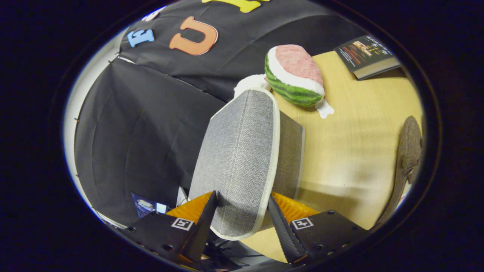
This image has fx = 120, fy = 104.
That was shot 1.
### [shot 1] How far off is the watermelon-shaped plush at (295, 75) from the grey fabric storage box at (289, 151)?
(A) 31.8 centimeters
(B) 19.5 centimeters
(B) 19.5 centimeters

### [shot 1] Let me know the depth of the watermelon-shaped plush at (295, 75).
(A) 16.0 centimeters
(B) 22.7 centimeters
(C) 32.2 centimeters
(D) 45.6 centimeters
(B) 22.7 centimeters

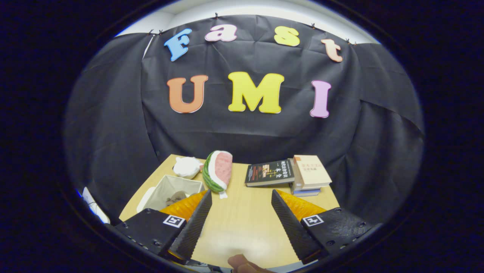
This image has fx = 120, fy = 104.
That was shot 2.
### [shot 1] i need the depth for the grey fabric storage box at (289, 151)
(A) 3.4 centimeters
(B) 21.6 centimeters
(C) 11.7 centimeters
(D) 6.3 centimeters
(B) 21.6 centimeters

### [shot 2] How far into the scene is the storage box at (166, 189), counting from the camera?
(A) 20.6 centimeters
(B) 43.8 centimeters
(B) 43.8 centimeters

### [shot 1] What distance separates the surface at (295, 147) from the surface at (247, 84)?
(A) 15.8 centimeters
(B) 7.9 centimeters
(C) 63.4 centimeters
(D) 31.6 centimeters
(D) 31.6 centimeters

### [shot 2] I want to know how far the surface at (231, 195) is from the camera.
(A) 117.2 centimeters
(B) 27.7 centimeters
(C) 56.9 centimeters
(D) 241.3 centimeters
(C) 56.9 centimeters

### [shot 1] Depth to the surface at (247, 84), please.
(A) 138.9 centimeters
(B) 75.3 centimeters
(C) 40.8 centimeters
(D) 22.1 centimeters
(C) 40.8 centimeters

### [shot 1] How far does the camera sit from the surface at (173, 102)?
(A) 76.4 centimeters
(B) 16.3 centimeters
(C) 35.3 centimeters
(A) 76.4 centimeters

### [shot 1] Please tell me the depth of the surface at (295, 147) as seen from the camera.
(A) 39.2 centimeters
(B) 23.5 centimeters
(B) 23.5 centimeters

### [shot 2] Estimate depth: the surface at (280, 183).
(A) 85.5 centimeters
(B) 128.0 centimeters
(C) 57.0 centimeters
(C) 57.0 centimeters

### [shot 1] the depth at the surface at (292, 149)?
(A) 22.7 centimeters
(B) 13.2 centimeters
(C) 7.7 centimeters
(A) 22.7 centimeters

